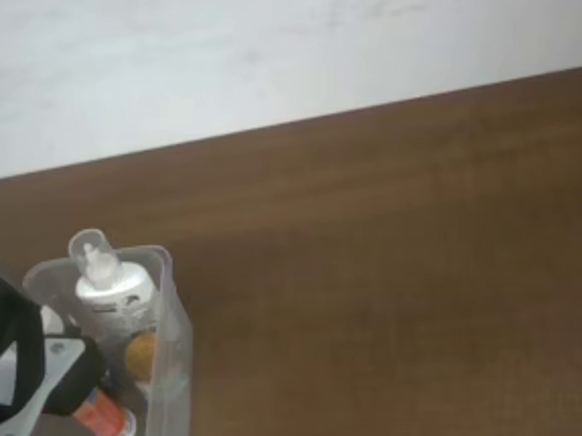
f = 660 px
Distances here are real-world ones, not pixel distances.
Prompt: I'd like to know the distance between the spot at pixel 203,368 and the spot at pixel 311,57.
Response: 33.2 centimeters

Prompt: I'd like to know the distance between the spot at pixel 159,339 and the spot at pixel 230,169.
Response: 27.0 centimeters

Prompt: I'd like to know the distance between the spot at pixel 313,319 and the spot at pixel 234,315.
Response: 7.3 centimeters

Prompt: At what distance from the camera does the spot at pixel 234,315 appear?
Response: 59.7 centimeters

